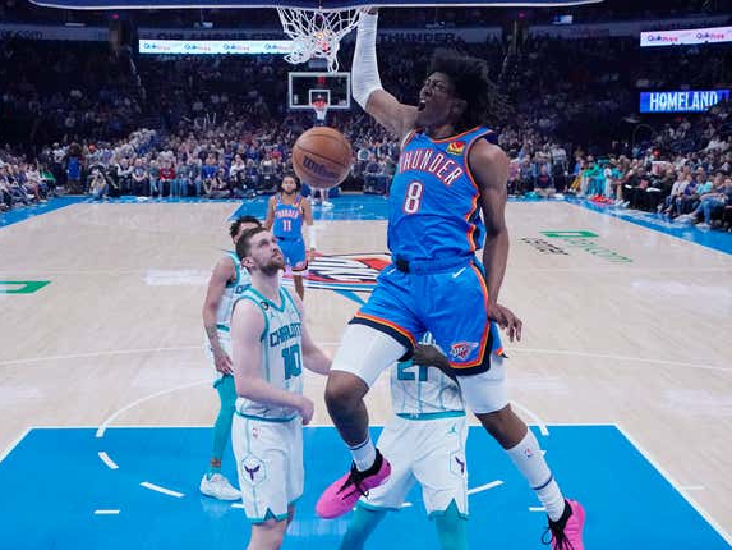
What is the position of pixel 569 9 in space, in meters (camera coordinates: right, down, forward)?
(8.17, -10.66, 33.11)

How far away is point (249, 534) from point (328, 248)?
30.3ft

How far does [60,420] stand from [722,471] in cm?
413

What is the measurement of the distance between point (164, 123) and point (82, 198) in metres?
8.23

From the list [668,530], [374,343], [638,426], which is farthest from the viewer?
[638,426]

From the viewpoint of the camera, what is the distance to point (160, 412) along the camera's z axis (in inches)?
221

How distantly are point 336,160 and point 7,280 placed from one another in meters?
7.62

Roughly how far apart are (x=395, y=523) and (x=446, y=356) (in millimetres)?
1227

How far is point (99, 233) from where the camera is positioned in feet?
50.2

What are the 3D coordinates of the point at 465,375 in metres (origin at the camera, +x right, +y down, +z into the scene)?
(0.39, 0.39, 3.20)

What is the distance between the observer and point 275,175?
23.9m

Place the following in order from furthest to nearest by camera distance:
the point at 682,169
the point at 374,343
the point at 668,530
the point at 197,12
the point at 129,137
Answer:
the point at 197,12, the point at 129,137, the point at 682,169, the point at 668,530, the point at 374,343

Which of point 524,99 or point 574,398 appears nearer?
point 574,398

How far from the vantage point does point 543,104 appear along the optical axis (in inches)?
1223

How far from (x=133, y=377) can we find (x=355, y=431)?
368 cm

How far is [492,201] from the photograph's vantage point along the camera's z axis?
333 cm

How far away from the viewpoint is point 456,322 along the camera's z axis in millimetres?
3199

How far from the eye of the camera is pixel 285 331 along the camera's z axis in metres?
3.32

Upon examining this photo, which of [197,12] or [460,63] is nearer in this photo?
[460,63]

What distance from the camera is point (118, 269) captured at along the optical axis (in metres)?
11.5

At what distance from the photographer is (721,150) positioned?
22.2 m

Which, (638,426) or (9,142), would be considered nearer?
(638,426)

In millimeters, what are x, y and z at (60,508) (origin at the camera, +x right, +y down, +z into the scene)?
(-1545, 1180, 4170)
